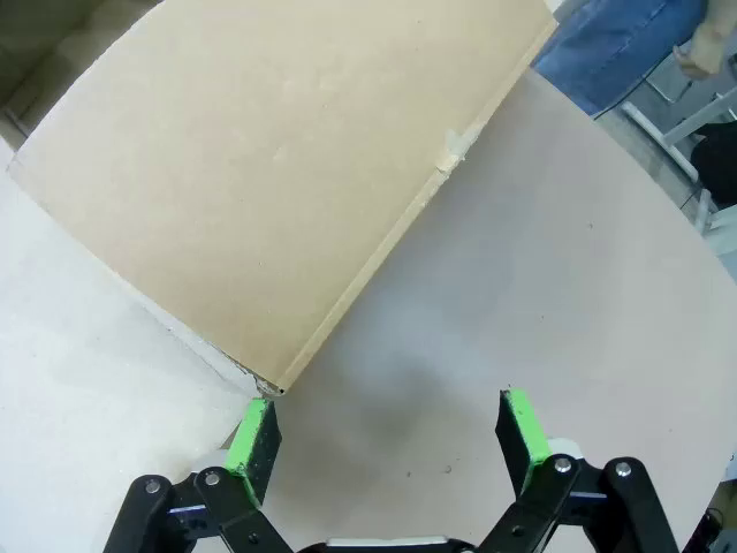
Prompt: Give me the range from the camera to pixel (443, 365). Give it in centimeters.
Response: 24.0

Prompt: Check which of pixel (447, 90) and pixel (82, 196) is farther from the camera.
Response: pixel (447, 90)

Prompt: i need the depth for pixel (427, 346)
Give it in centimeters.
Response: 24.2

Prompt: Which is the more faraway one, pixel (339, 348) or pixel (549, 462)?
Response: pixel (339, 348)

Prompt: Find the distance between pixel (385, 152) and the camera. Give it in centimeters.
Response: 16.2

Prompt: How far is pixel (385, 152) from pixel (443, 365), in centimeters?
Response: 13.2

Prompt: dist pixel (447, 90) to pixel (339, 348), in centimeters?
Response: 15.2

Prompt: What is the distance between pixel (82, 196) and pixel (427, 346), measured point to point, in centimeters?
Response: 19.3

